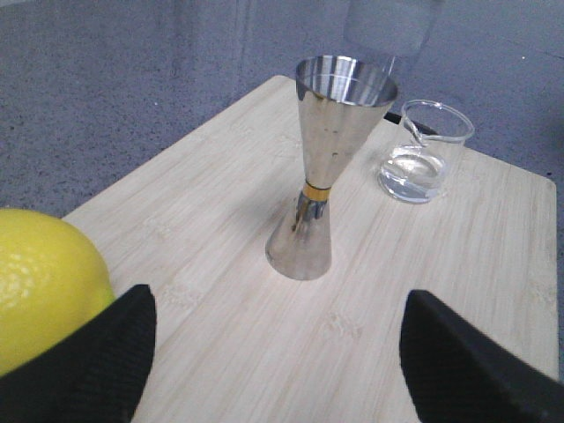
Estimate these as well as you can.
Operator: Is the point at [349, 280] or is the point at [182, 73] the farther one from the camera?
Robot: point at [182, 73]
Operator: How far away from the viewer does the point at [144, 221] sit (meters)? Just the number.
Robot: 0.262
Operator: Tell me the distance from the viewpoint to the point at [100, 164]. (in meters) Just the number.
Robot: 0.323
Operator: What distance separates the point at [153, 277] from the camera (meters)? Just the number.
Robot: 0.231
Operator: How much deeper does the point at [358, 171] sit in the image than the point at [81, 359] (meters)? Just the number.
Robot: 0.267
